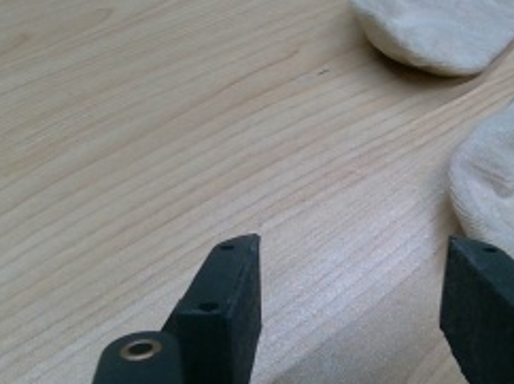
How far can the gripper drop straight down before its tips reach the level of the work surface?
Around 0.022 meters
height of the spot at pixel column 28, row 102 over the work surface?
Around 0.000 meters
